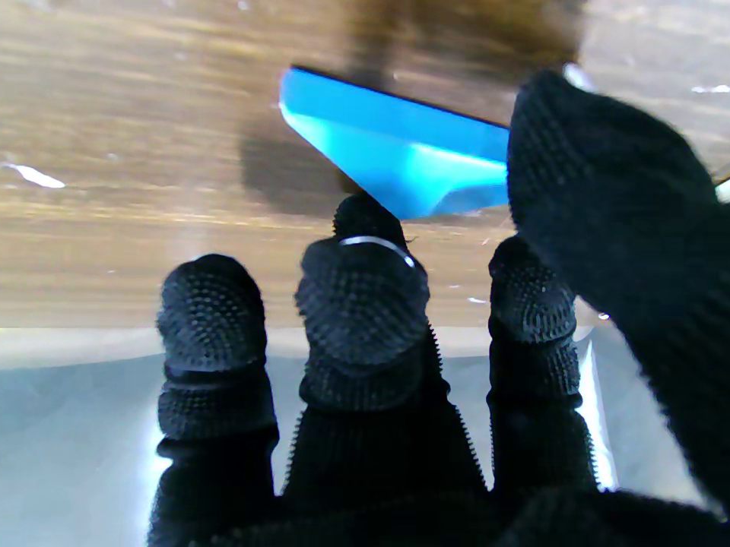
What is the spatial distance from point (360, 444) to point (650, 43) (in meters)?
0.08

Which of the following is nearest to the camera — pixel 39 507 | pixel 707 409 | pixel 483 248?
pixel 707 409

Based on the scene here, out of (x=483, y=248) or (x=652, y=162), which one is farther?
(x=483, y=248)

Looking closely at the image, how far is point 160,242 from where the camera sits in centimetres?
14.4

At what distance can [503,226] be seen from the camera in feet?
0.47

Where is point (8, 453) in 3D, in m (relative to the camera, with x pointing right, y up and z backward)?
(-0.256, -0.130, -0.320)

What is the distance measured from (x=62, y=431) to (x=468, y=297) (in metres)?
0.32

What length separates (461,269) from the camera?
0.20 metres

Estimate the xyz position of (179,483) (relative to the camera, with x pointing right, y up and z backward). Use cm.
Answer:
(-4.4, -5.0, -10.3)

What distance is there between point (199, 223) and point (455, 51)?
3.62 inches

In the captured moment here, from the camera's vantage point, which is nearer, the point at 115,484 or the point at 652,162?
the point at 652,162

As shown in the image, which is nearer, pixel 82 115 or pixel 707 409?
pixel 707 409

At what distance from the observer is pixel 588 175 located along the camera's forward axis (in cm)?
5.9

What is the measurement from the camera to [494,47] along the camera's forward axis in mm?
59

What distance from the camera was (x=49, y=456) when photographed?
12.75 inches

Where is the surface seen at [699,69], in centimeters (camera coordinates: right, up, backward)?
(5.3, 3.3, -6.1)

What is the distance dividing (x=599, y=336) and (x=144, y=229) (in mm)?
448

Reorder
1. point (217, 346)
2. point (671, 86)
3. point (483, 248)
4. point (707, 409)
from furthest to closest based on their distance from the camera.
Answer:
point (483, 248), point (217, 346), point (671, 86), point (707, 409)

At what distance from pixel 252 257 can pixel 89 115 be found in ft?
0.30

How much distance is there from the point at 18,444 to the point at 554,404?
380 millimetres

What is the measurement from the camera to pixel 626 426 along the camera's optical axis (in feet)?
1.33

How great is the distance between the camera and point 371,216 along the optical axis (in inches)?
4.16

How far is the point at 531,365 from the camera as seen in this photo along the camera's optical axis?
0.12 m
